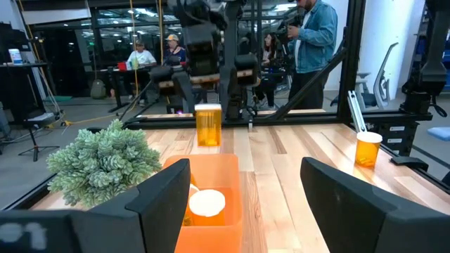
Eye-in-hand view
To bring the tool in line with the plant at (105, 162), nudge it left.
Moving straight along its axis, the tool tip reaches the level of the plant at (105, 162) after 7.0 in.
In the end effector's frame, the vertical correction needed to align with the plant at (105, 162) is 3.6 in down.
